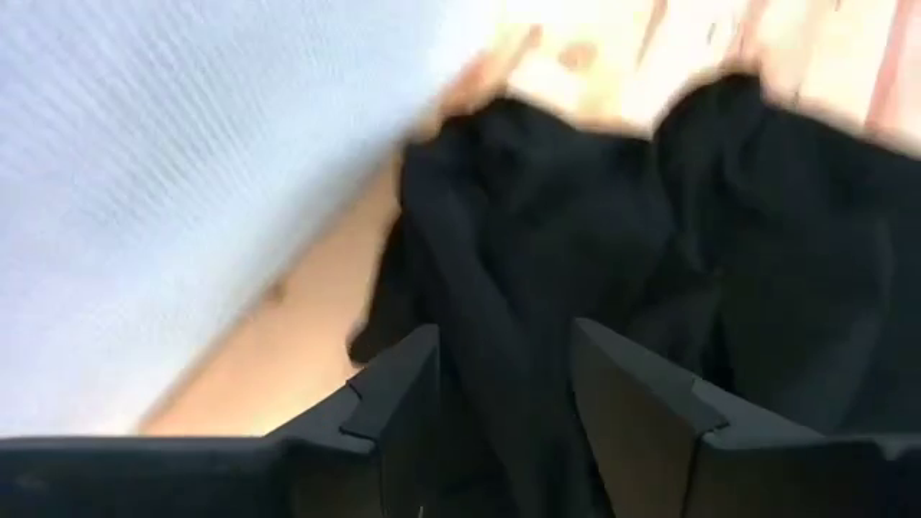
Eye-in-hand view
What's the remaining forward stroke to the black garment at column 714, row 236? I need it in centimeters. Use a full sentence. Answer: The forward distance from the fingertips along the gripper's axis to the black garment is 11.1 centimeters.
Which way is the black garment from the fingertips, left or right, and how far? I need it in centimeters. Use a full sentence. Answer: Taken left-right from the claw, the black garment is located 10.6 centimeters right.
